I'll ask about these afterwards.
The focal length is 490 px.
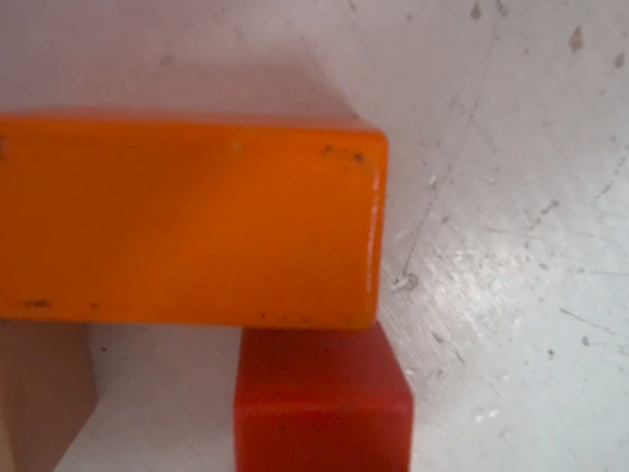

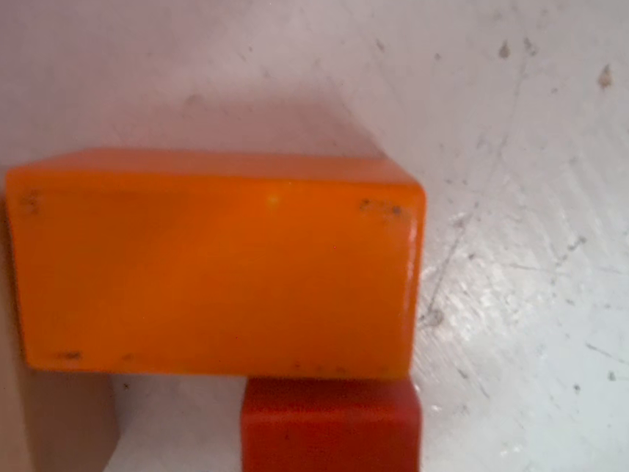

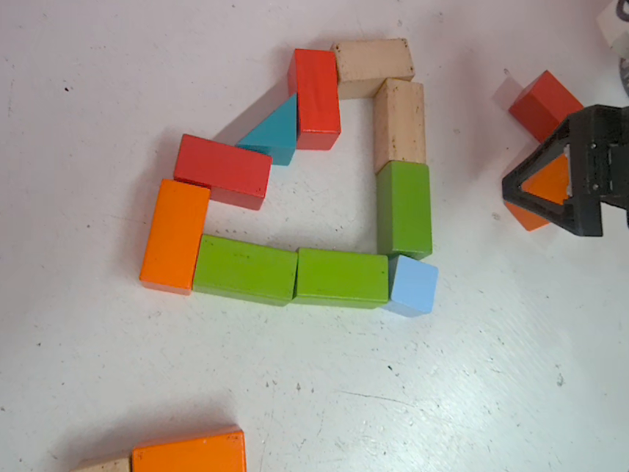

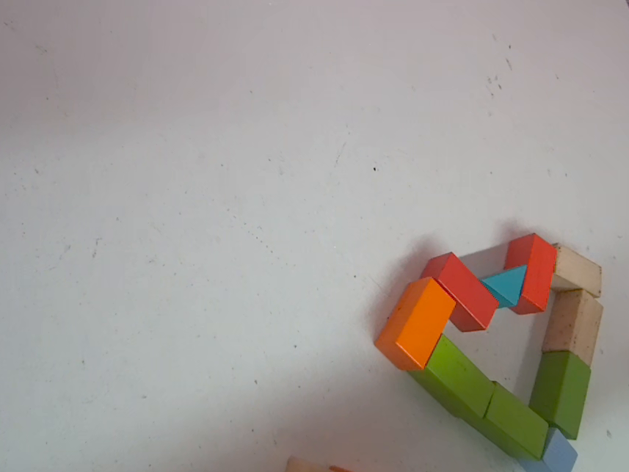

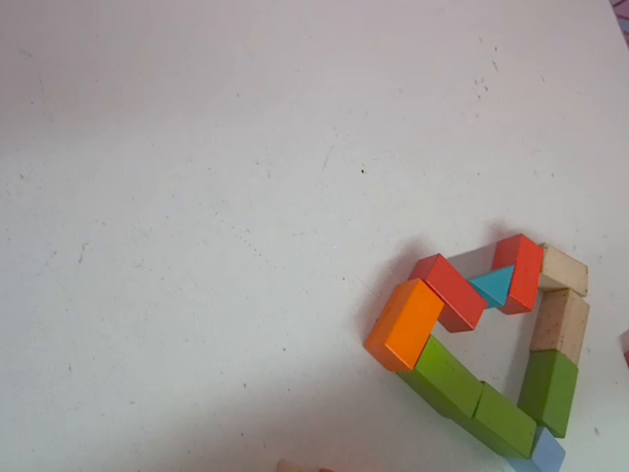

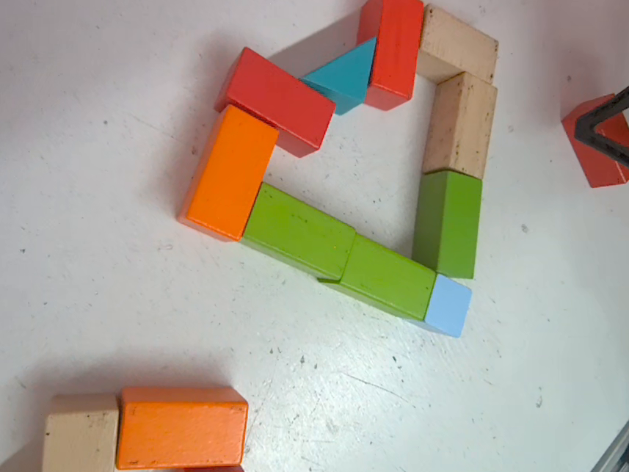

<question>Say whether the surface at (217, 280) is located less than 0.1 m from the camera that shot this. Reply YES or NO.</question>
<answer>NO</answer>
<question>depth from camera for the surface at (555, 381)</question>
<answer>It's about 0.380 m away.</answer>
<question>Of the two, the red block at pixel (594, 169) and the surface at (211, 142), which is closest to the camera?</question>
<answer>The surface at (211, 142), it seems.</answer>
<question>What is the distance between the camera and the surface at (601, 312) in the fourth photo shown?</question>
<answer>0.451 m, roughly.</answer>
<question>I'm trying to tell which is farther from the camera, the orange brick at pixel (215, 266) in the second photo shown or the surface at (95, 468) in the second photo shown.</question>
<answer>The surface at (95, 468) in the second photo shown is deeper.</answer>
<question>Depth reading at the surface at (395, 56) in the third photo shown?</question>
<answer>Somewhere near 0.360 m.</answer>
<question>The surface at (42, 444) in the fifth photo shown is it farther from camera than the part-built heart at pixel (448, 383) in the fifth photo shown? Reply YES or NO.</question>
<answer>NO</answer>
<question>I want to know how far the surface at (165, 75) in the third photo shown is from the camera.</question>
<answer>I'd say 0.347 m.</answer>
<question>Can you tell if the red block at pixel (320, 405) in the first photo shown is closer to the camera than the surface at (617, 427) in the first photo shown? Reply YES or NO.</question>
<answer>YES</answer>
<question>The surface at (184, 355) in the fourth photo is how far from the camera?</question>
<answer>Looks like 0.318 m.</answer>
